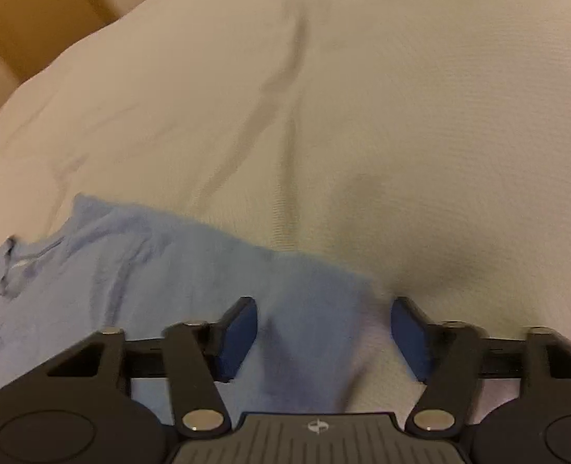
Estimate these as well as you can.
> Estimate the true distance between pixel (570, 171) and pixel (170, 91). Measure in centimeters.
36.9 cm or so.
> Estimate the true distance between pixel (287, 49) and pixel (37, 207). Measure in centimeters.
34.1 cm or so.
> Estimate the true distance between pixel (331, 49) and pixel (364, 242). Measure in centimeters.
15.4 cm or so.
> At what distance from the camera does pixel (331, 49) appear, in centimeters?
23.6 cm.
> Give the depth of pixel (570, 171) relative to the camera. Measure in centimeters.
The depth is 9.9 cm.
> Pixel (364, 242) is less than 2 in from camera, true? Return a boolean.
False
